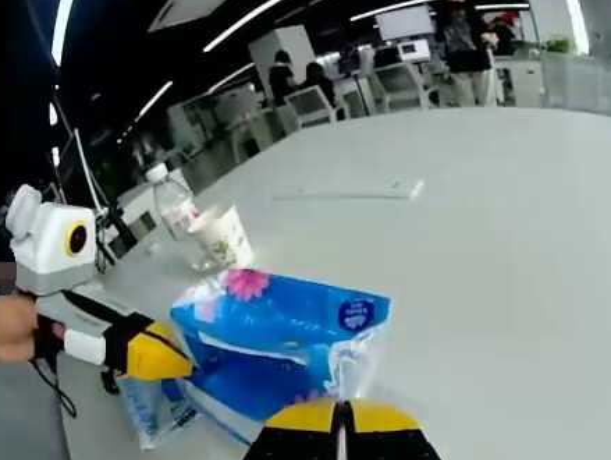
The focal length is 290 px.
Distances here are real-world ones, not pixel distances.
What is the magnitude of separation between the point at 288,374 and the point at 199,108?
568.4 cm

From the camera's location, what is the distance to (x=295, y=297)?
0.598ft

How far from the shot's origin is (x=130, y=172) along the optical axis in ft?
14.72

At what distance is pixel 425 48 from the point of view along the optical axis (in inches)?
103.79

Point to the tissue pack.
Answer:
[274,333]

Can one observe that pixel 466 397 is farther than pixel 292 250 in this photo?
No

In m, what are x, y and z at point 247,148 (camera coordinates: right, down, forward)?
(-1.008, -1.403, 4.850)

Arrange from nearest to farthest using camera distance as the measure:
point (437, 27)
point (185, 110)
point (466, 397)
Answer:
point (466, 397)
point (437, 27)
point (185, 110)

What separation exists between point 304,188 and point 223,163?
4708 mm

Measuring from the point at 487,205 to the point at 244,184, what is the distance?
0.61 meters

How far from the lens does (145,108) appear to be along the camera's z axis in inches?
175.20

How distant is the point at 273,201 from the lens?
0.57 meters

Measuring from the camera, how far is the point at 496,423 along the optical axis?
12.2 centimetres

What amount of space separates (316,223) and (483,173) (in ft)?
0.87

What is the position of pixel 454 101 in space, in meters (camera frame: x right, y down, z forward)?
(1.345, -1.266, 2.333)

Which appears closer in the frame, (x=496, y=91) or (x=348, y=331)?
(x=348, y=331)

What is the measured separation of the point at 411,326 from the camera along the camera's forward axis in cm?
21.6

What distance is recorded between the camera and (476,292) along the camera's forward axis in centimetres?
21.6
